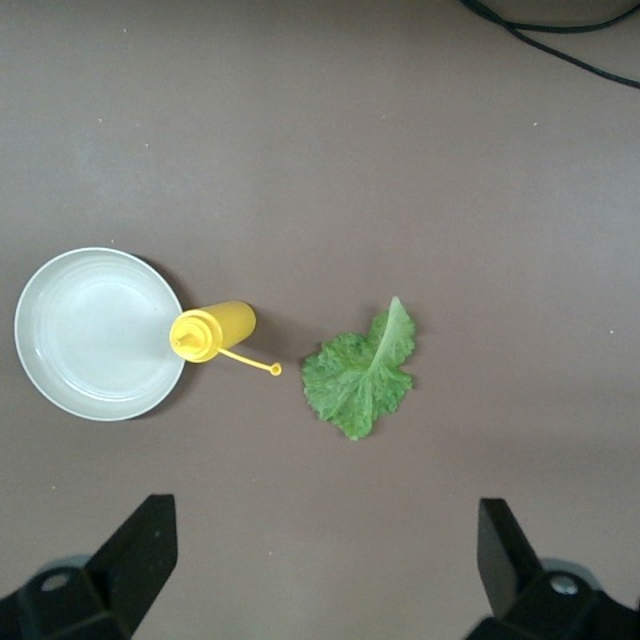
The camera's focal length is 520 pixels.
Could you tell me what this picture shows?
A top-down view of a brownish-grey surface with a pale round plate, a yellow squeeze bottle and a green leaf, with two black gripper fingers at the bottom and a dark cable in the top right corner.
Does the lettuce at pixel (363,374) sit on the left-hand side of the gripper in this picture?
nope
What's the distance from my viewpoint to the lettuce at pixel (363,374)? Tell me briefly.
In this image, the depth of the lettuce at pixel (363,374) is roughly 58.6 centimetres.
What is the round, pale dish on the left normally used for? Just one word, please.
Eating
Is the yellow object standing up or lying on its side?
Standing upright
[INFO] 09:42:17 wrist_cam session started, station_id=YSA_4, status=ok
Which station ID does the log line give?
The station ID is YSA_4.
